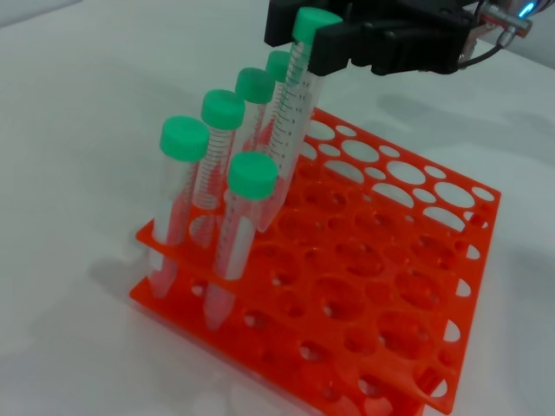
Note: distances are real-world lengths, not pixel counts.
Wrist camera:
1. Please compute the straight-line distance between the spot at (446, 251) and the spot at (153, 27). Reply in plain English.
About 15.5 in, straight-line.
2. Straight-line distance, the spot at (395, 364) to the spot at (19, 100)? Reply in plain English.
approx 13.1 in
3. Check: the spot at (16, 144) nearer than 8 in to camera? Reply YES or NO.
NO
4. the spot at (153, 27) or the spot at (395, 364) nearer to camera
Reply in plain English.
That's the spot at (395, 364).
